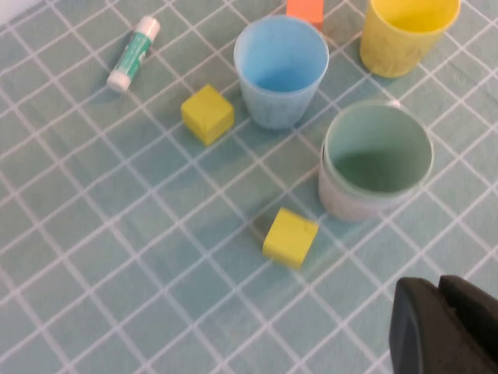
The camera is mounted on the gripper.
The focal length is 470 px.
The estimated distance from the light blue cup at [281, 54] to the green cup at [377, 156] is 13 centimeters.
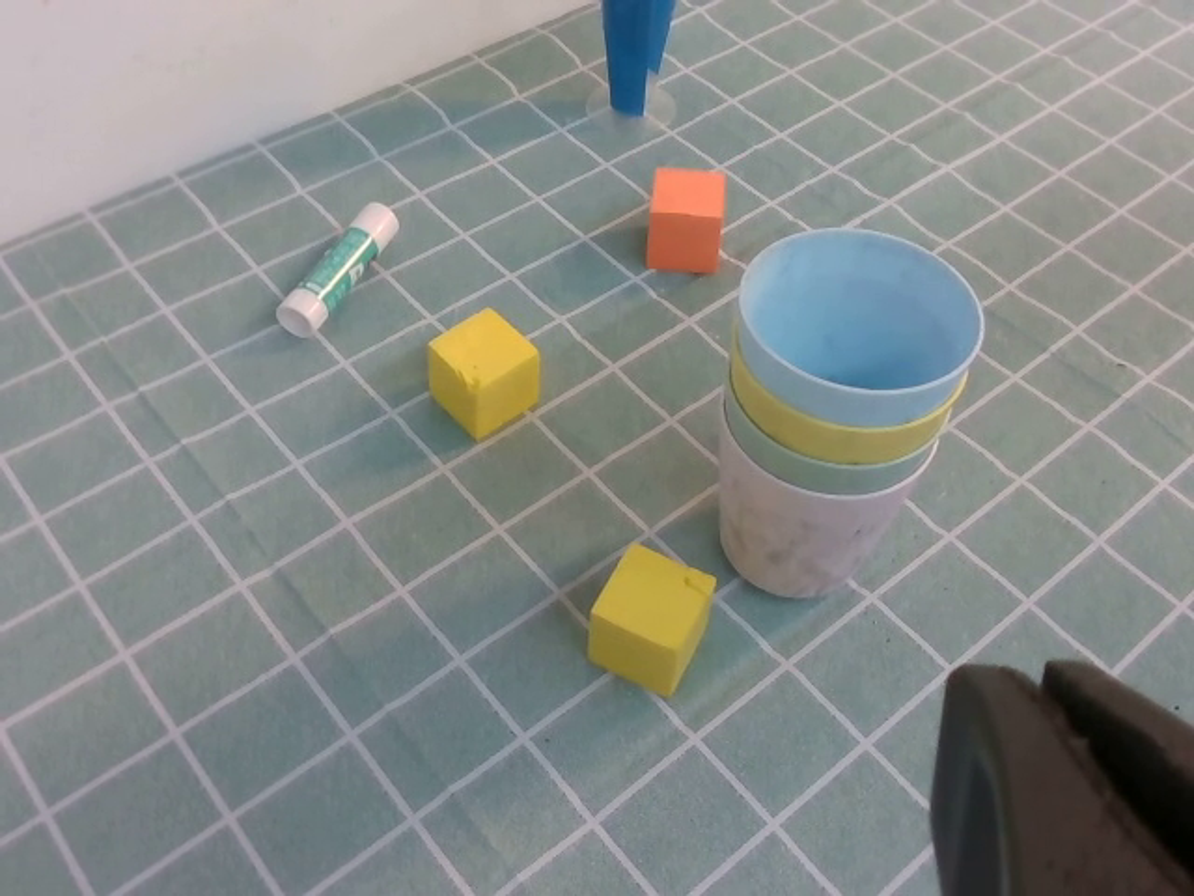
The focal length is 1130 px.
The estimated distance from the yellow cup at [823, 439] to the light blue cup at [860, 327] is 6 centimeters.
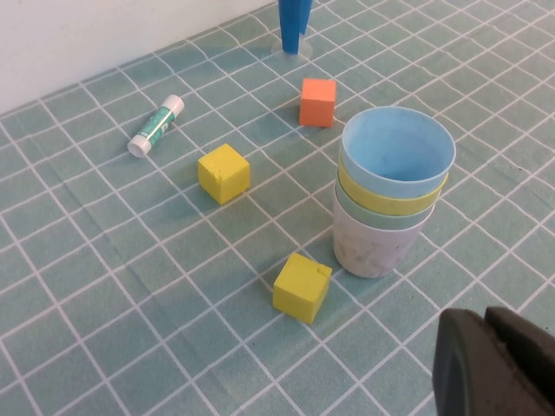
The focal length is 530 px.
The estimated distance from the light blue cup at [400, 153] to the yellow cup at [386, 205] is 6 centimeters.
